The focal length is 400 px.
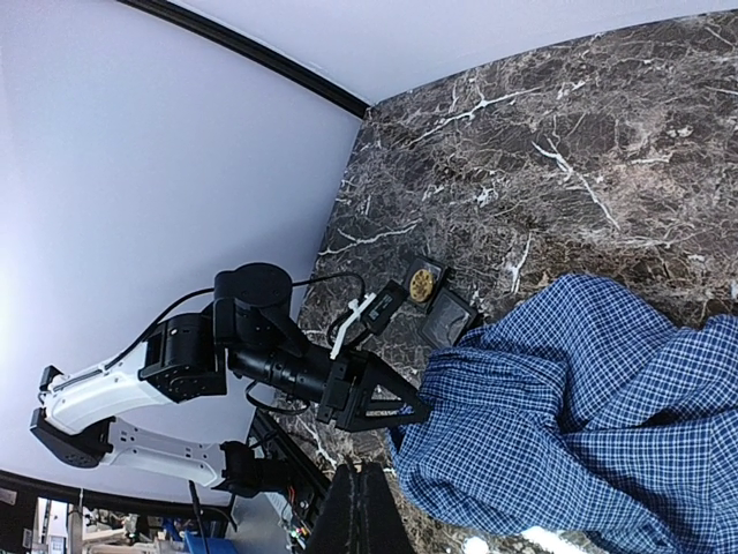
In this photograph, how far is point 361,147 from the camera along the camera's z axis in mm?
799

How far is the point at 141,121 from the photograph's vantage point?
2.030ft

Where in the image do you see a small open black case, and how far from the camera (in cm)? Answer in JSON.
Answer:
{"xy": [438, 302], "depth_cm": 49.0}

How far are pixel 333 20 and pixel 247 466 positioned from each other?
751 mm

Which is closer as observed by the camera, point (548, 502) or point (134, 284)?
point (548, 502)

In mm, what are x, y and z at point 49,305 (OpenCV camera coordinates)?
(-561, 50, 563)

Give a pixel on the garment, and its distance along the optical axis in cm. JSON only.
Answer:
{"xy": [577, 392], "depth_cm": 26.5}

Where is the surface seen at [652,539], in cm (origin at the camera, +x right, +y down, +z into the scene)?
(21.0, 18.7, 18.4)

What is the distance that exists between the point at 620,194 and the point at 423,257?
0.898 ft

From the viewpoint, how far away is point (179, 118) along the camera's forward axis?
0.656m

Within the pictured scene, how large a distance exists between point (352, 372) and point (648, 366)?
0.818ft

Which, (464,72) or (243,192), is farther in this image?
(243,192)

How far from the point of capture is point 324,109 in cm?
81.2

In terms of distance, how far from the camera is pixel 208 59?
0.666 meters

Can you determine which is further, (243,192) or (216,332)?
(243,192)

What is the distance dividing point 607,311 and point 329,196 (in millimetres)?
659

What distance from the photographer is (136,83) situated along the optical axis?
0.601m

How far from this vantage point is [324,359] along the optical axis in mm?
373

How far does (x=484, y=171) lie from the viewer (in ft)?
1.630
